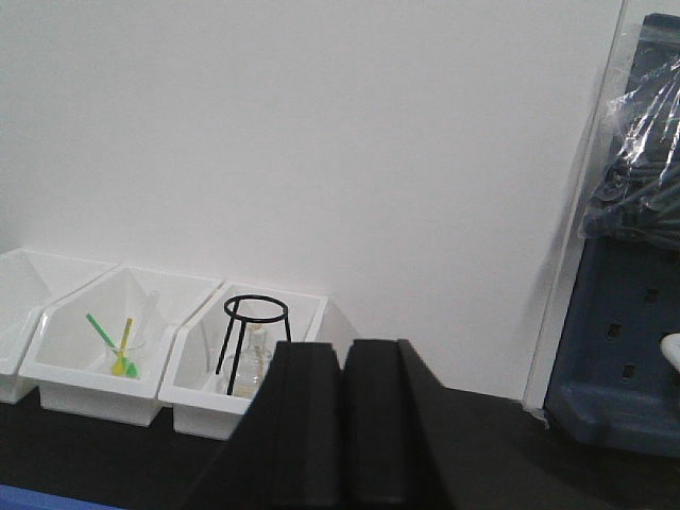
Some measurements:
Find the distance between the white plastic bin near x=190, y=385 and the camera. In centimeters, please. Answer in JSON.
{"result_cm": 64.3}
